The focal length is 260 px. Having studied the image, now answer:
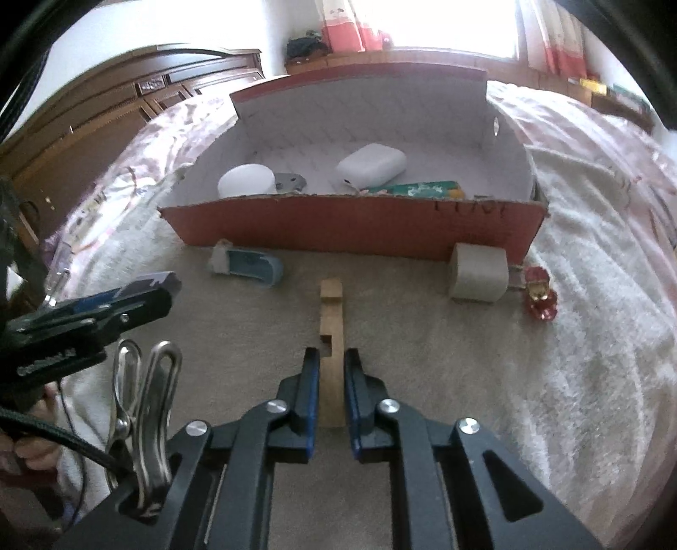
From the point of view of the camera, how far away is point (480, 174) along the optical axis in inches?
7.07

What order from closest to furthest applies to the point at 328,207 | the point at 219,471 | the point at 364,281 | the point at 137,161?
the point at 219,471 → the point at 328,207 → the point at 364,281 → the point at 137,161

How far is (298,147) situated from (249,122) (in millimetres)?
71

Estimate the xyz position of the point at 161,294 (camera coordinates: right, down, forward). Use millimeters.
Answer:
(-102, 3, 136)

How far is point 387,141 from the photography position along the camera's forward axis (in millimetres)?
237

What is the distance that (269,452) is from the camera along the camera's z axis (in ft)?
0.204

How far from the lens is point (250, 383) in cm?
13.2

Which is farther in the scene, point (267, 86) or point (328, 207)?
point (267, 86)

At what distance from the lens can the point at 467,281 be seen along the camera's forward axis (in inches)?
4.44

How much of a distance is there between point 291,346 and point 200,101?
2.747 feet

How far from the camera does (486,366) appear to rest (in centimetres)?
10.7

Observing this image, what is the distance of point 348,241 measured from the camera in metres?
0.153

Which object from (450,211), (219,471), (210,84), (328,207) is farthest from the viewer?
(210,84)

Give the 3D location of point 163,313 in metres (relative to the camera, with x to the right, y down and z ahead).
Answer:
(-0.102, 0.015, 0.138)

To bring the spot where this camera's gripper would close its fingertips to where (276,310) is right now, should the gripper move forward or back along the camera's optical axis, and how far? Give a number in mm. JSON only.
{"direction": "forward", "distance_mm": 25}

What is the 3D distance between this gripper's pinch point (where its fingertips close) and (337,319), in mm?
22

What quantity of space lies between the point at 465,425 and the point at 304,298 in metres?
0.113

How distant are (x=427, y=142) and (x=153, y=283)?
0.897ft

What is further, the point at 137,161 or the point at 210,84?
the point at 210,84

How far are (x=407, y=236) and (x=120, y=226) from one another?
386 mm

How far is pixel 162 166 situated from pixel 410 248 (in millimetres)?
608

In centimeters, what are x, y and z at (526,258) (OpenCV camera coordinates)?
(13.0, -2.0, 13.2)

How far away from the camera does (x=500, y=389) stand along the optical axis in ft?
0.324

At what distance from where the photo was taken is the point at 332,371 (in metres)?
0.117

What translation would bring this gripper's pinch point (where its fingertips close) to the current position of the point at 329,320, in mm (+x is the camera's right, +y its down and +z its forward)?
(0, -21, 1)

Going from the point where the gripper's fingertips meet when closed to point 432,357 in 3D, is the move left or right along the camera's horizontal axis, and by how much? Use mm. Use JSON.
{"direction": "right", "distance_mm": 51}
